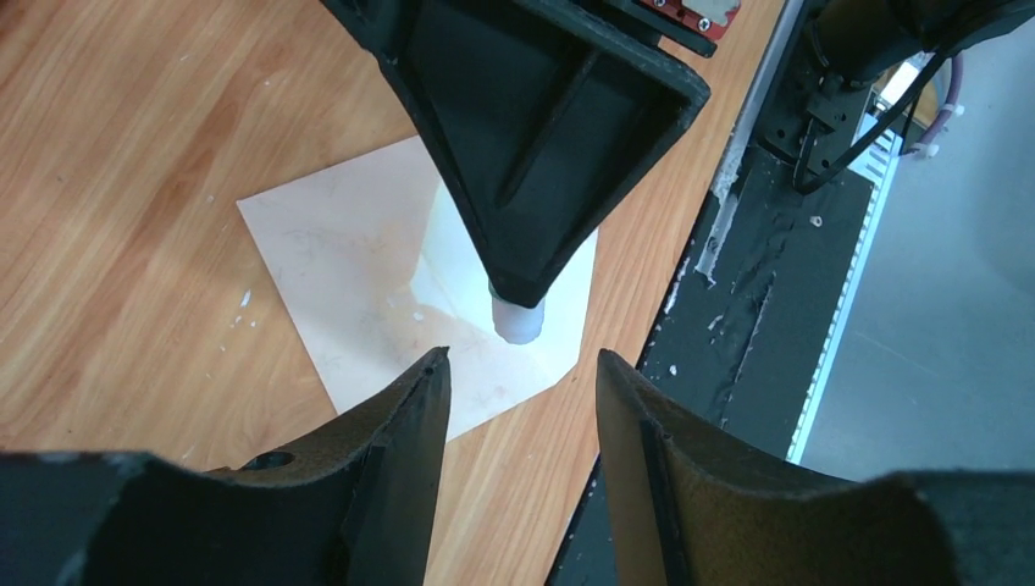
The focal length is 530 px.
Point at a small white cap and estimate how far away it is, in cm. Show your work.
Position in the image: (515, 320)
Opposite edges: (493, 320), (542, 322)
Apparent size = √((542 − 493)² + (322 − 320)²) = 49 px
True size ≈ 1.6 cm
Depth = focal length × true size / apparent size = 530 × 1.6 / 49 = 17.3 cm
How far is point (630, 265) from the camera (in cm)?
32.8
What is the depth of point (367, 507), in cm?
7.0
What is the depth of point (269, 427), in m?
0.265
